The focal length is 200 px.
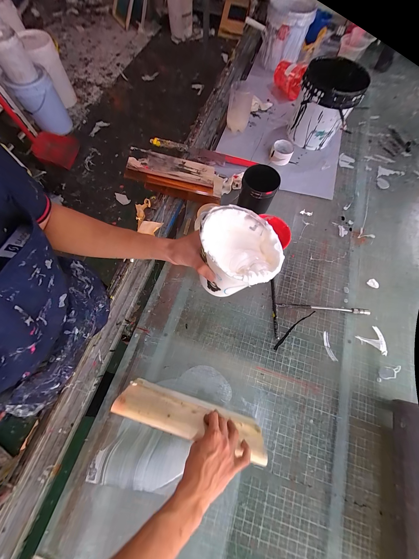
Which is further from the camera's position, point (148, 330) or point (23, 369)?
point (148, 330)

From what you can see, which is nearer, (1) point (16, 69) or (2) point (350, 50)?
(2) point (350, 50)

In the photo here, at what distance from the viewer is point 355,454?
1.550 ft

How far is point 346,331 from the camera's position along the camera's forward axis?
1.866 ft

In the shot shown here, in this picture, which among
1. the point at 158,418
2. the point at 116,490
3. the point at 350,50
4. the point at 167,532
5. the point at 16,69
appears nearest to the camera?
the point at 167,532

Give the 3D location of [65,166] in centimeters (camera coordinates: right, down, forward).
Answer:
(-125.0, -98.2, 171.6)

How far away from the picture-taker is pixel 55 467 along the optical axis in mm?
446

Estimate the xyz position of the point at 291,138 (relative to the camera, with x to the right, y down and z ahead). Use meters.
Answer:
(0.306, -0.530, 0.739)

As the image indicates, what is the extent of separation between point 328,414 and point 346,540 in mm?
233

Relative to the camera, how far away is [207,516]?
1.409ft

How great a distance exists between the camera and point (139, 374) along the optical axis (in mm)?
515

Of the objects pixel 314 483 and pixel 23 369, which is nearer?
pixel 23 369

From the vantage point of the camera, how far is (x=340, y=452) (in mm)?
475

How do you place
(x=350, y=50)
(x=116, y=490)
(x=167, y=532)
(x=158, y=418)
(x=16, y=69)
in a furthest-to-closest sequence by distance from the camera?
(x=16, y=69)
(x=350, y=50)
(x=116, y=490)
(x=158, y=418)
(x=167, y=532)

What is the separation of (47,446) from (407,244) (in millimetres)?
1164

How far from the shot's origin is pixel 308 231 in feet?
2.186

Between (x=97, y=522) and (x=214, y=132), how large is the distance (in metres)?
1.212

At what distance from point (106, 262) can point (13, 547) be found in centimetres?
71.9

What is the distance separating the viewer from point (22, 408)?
358 mm

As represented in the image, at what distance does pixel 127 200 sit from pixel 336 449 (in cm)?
178.2

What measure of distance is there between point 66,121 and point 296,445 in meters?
2.558

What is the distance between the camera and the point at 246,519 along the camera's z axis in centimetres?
42.9

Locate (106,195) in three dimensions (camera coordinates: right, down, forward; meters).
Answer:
(-0.821, -0.668, 1.573)
